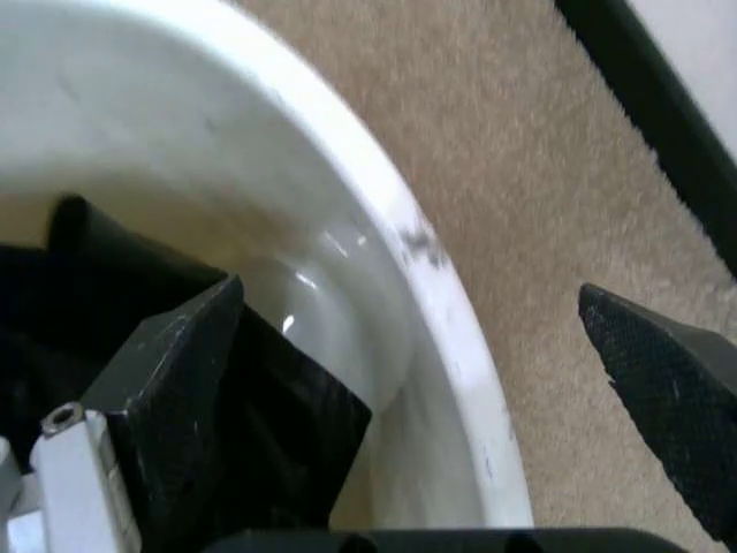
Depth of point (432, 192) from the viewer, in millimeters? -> about 363 mm
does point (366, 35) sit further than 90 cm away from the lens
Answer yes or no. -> no
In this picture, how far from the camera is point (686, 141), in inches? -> about 12.9 in
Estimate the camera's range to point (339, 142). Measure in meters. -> about 0.092 m
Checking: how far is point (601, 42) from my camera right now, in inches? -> about 13.6 in
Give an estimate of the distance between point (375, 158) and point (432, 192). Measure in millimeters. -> about 283 mm
